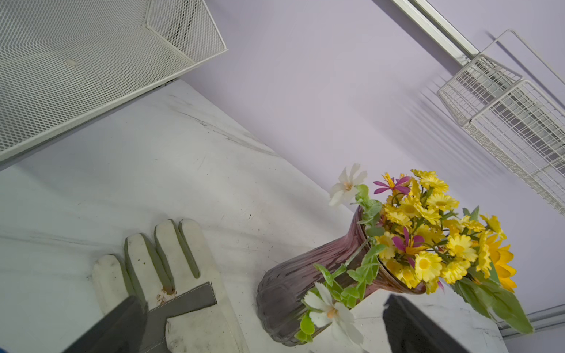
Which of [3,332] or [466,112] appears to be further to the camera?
[466,112]

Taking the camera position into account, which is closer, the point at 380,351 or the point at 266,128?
the point at 380,351

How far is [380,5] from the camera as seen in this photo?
449mm

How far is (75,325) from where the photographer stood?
0.802 feet

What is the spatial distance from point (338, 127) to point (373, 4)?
0.755 feet

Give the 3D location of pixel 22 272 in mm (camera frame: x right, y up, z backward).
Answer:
(-269, -94, -242)

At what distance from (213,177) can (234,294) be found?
0.667ft

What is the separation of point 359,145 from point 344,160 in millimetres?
52

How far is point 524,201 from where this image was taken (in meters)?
0.589

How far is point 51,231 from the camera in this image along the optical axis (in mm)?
275

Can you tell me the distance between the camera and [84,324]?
0.817 feet

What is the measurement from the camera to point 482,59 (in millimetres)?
435

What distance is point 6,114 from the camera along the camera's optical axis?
0.199 m

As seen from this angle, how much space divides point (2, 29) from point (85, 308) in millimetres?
272

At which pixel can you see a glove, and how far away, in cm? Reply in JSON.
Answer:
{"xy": [189, 319], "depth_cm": 30.2}

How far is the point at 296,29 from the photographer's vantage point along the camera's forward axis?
1.631 ft

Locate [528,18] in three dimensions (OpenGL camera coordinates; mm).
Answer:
(393, 238, -414)

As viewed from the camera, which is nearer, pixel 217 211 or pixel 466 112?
pixel 217 211
